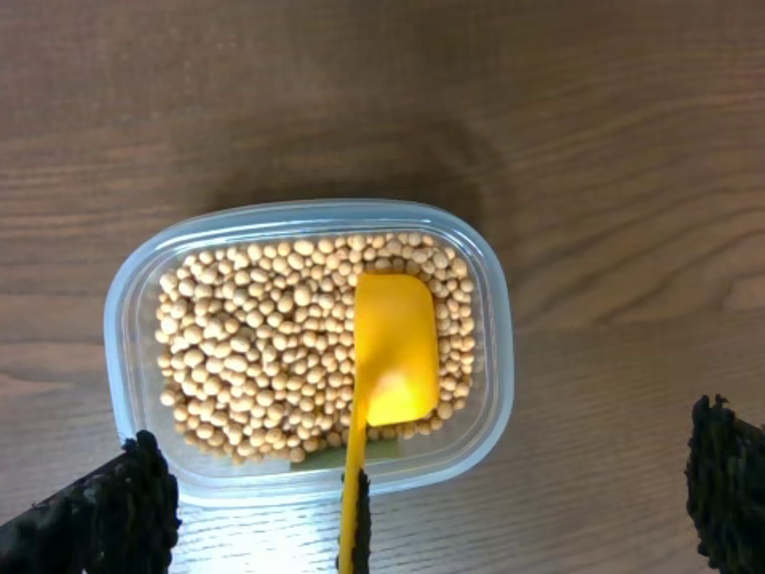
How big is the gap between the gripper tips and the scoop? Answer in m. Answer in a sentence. Distance from the claw tips to the scoop is estimated at 0.120 m.
